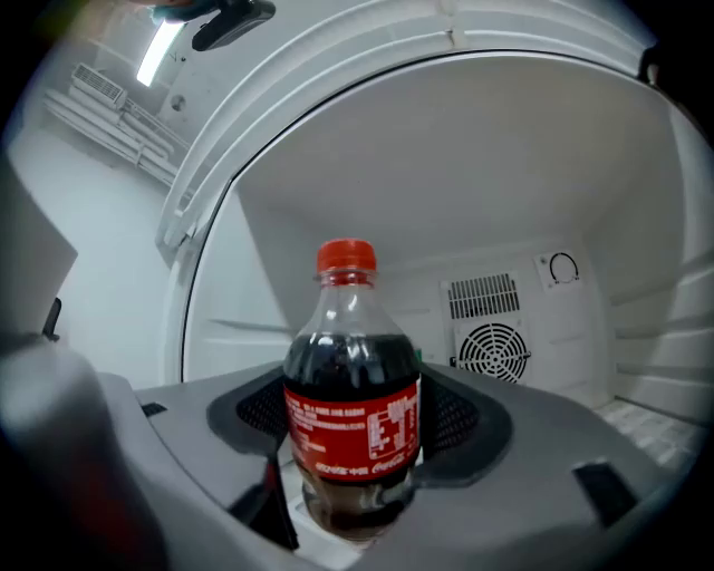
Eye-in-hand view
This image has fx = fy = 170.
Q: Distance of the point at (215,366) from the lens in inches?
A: roughly 3.1 in
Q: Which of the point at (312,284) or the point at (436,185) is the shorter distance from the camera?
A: the point at (436,185)
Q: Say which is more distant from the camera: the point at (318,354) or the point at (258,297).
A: the point at (258,297)
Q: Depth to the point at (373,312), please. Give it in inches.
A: roughly 2.9 in
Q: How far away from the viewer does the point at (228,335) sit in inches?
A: roughly 3.6 in
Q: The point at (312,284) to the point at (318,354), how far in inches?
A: roughly 4.1 in
